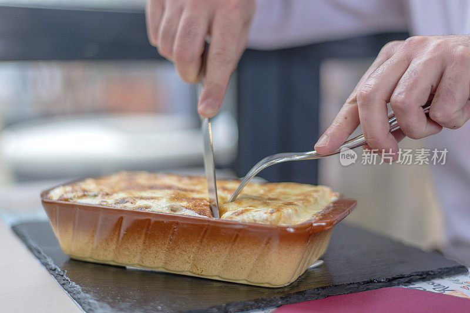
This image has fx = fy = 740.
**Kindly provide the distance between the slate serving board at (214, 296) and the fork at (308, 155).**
4.3 inches

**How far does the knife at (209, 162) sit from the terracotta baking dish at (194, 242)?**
3.2 inches

